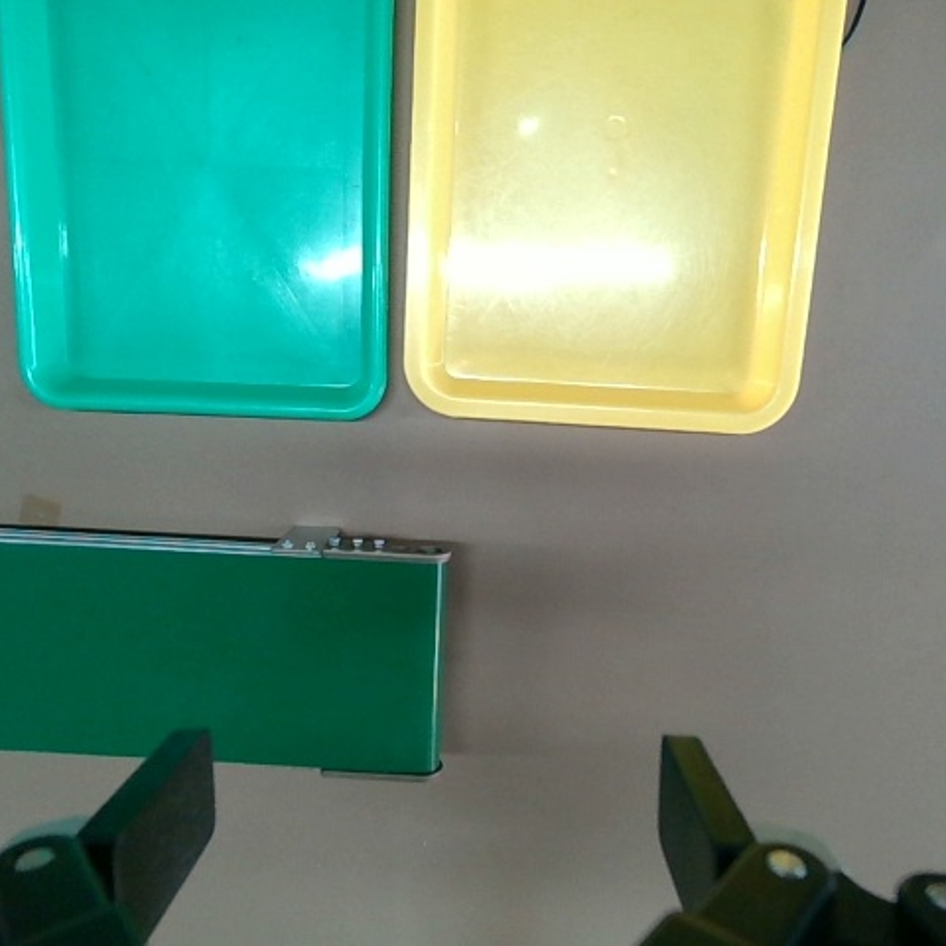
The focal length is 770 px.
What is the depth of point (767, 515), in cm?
55.0
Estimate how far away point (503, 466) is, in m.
0.55
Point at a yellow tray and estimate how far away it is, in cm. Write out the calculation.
Position in the image: (617, 166)
Edge pixels: (410, 202), (819, 217)
Span in the image = √((819 - 410)² + (217 - 202)²) = 409 px
Actual span ≈ 26.5 cm
Depth = focal length × actual span / span in the image = 770 × 26.5 / 409 = 49.9 cm
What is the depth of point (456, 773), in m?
0.59
